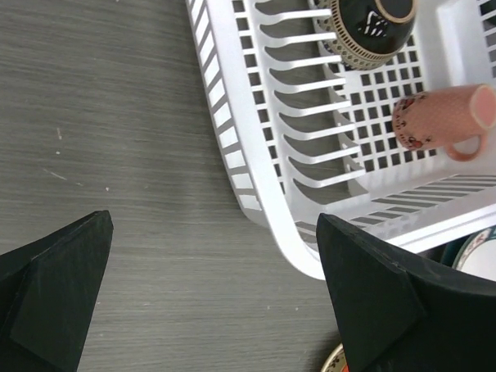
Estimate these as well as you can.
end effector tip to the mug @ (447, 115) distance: 32.9 cm.
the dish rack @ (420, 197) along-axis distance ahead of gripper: 13.0 cm.
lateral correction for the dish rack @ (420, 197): Right.
